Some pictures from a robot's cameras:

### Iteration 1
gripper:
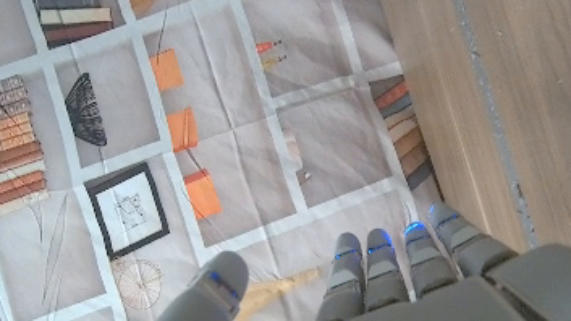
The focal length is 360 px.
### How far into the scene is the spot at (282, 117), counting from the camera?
approx. 57.3cm


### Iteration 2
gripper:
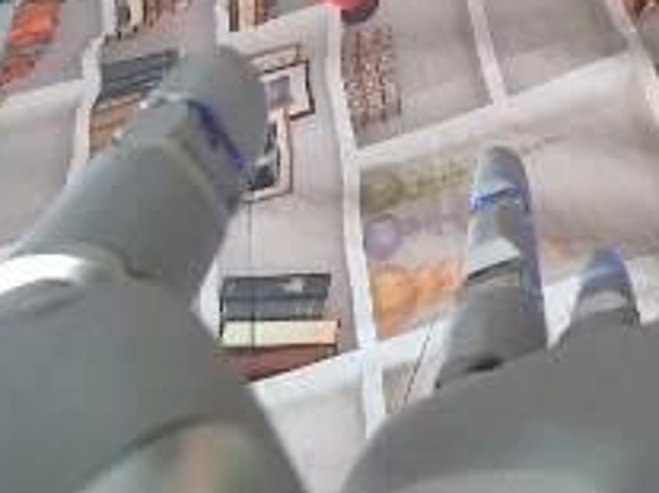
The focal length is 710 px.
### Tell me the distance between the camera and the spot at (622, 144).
approx. 61.4cm

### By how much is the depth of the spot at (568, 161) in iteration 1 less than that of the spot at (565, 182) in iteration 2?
43.5cm

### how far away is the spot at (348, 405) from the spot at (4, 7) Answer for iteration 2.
approx. 86.4cm

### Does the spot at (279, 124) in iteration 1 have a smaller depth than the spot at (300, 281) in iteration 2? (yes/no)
yes

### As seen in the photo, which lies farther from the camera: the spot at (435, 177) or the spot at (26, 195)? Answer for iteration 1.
the spot at (26, 195)

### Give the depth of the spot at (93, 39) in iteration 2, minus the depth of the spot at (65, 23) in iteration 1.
31.2cm

